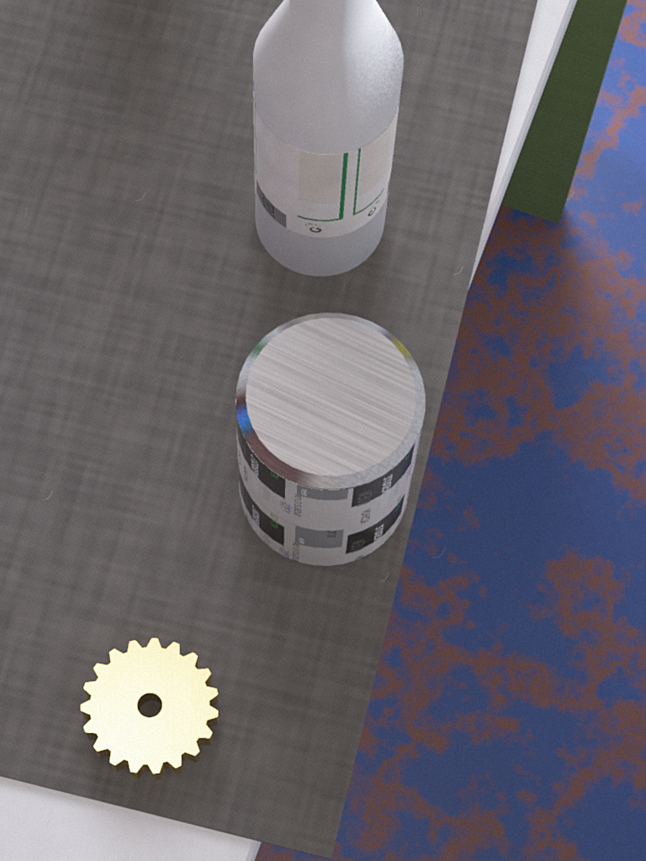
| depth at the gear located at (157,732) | 809 millimetres |
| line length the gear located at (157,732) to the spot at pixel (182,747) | 12 millimetres |
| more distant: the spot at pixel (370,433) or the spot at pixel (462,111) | the spot at pixel (462,111) |
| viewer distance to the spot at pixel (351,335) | 771 millimetres |
